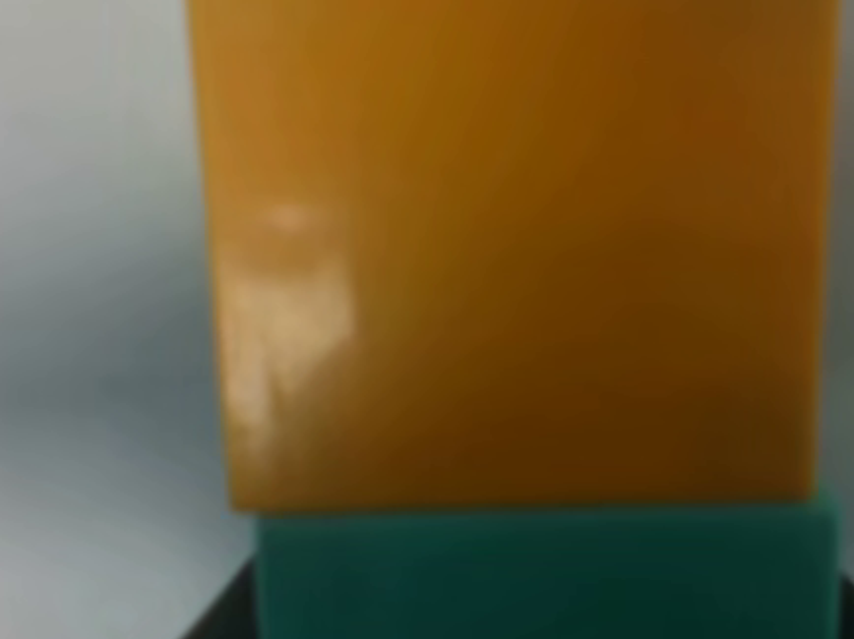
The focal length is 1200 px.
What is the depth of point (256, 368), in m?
0.091
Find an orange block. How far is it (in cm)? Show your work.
Location: (518, 122)
Opposite edges: (206, 202), (826, 190)
Span in pixels = √((826 − 206)² + (202 − 190)²) = 620 px
True span ≈ 4.5 cm
Depth = focal length × true span ÷ span in pixels = 1200 × 4.5 ÷ 620 = 8.7 cm
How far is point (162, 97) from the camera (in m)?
0.126
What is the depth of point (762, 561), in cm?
9.3
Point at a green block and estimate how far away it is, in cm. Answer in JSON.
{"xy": [557, 638], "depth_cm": 9.4}
